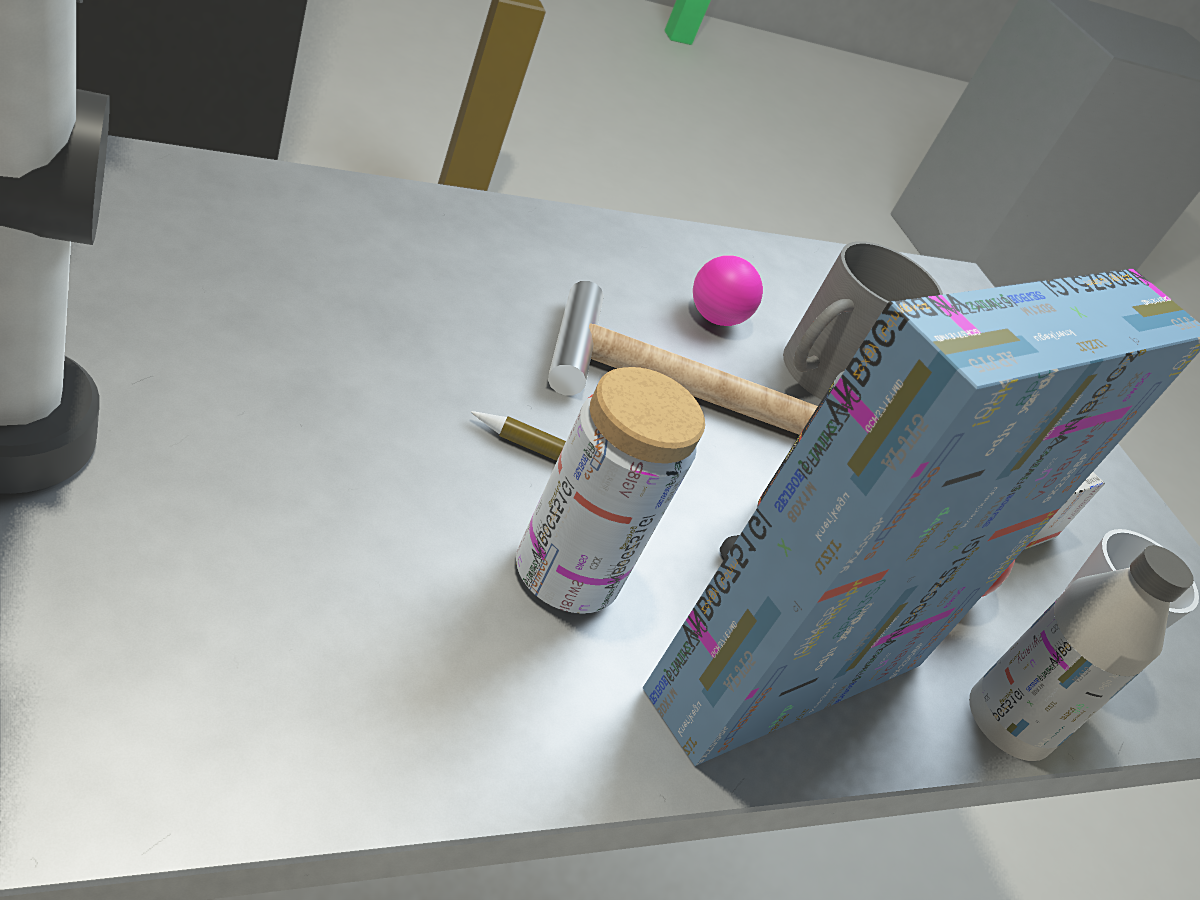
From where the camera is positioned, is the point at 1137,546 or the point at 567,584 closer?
the point at 567,584

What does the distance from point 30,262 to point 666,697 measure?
383mm

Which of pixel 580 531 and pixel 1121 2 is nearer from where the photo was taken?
pixel 580 531

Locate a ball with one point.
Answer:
(727, 290)

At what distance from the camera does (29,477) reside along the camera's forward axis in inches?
23.12

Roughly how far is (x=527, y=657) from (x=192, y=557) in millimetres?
186

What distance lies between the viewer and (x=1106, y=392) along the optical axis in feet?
1.75

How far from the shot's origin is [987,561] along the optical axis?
0.64 metres

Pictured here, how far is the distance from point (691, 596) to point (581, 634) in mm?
87

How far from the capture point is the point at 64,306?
559 mm

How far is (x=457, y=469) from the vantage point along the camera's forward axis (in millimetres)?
720

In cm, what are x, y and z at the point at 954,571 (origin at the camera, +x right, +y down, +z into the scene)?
(19.0, 6.5, 61.7)

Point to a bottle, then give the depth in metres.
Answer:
(1078, 655), 0.655 metres

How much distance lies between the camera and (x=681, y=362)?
33.22 inches

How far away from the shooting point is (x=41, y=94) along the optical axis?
441 millimetres

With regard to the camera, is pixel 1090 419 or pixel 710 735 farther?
pixel 710 735

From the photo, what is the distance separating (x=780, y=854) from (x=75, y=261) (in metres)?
1.21

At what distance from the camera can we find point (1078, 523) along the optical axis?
36.24 inches

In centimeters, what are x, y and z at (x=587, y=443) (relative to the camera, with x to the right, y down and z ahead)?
(-0.6, -0.3, 59.4)
